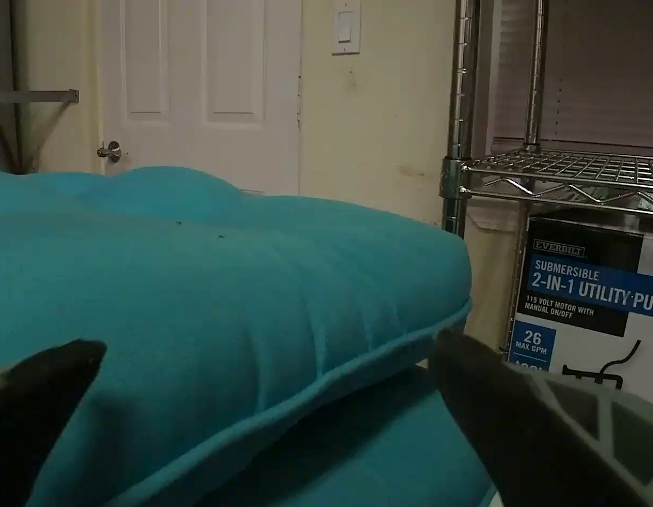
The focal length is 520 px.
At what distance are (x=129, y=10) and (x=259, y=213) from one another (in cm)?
142.6

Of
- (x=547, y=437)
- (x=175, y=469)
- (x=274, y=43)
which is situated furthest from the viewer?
(x=274, y=43)

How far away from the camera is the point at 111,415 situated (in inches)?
5.19

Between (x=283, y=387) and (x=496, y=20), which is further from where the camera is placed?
(x=496, y=20)

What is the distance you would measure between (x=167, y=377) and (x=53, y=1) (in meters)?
1.899

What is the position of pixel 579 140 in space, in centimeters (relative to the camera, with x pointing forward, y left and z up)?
(100.8, -49.7, 21.5)

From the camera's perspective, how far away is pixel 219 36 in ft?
4.254

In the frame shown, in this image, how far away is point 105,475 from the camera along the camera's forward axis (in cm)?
12.8

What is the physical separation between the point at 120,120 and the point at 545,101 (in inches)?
48.00

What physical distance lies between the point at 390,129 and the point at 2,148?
4.452ft

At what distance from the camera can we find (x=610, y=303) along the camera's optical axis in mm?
532

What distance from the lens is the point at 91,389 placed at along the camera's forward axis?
0.129 metres

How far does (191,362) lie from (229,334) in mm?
18

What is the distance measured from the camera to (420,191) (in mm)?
1105

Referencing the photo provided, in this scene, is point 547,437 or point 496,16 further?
point 496,16

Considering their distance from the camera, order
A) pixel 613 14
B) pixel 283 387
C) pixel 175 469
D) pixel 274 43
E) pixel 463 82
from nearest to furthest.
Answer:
1. pixel 175 469
2. pixel 283 387
3. pixel 463 82
4. pixel 613 14
5. pixel 274 43

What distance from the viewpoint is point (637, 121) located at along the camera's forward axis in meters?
0.948

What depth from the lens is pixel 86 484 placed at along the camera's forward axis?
0.406ft

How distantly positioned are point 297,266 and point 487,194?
0.373m

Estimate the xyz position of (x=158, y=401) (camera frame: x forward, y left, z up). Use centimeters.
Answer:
(14.3, 4.6, -4.2)

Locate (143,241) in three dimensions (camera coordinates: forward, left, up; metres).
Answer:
(0.180, 0.065, 0.004)

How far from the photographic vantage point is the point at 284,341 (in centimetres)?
18.7

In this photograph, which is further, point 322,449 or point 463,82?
point 463,82
